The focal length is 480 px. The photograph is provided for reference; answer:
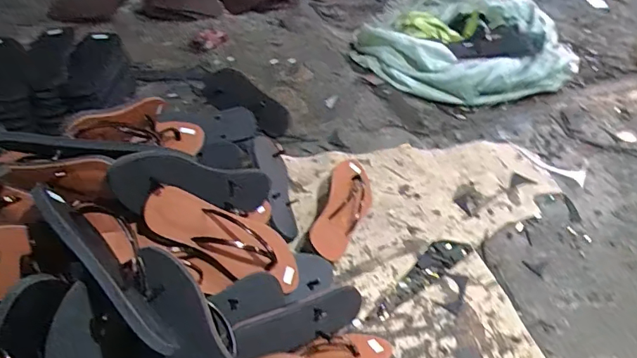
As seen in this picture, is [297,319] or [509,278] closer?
[297,319]

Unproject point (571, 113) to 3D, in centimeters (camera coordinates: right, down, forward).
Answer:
(66.9, -17.4, 125.7)

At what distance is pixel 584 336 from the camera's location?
0.76 metres

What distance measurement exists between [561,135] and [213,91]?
0.85 m

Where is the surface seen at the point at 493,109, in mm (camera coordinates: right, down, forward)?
(466, -185, 1272)

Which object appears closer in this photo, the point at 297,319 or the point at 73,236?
the point at 73,236

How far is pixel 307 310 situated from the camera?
2.121 feet

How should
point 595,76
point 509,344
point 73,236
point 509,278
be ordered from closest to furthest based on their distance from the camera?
point 73,236 → point 509,344 → point 509,278 → point 595,76

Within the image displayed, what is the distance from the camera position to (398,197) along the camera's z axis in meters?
0.97

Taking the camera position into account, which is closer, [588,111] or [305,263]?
[305,263]

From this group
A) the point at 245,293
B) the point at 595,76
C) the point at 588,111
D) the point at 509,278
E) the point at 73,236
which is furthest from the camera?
the point at 595,76

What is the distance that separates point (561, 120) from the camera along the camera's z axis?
1.23m

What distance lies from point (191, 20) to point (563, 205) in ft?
3.62

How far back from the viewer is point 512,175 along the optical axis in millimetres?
1035

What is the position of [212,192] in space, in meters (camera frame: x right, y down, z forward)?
(-0.156, 0.020, 0.721)

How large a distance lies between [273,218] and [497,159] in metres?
0.54

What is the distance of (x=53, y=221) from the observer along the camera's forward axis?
516 mm

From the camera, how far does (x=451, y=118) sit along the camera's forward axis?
120.7cm

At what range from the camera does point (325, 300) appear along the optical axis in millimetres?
652

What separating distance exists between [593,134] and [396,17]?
2.405 feet

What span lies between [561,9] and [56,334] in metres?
2.06

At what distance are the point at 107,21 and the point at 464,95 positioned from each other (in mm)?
1089

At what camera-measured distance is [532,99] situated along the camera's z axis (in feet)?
4.24
